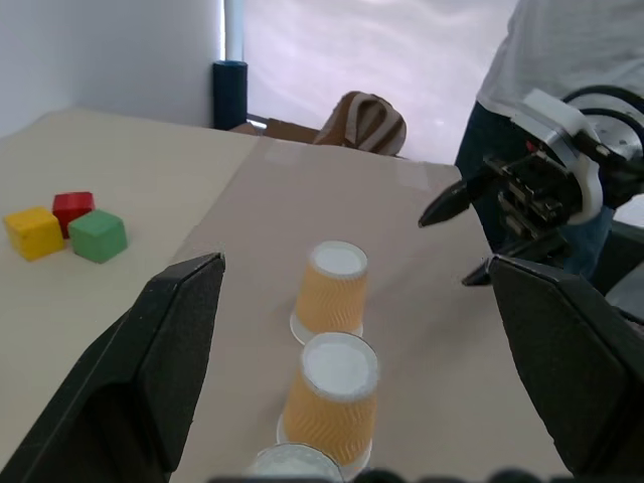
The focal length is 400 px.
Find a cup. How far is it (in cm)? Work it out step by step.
Location: (329, 306)
Endpoints: (300, 290), (364, 295)
Span in pixels = sqrt((364 - 300)^2 + (295 - 290)^2) = 64 px
True span ≈ 5.7 cm
Distance from the camera = focal length * true span / span in pixels = 400 * 5.7 / 64 = 35.6 cm
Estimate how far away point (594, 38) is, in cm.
80.8
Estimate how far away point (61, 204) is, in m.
0.45
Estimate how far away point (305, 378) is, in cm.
24.6
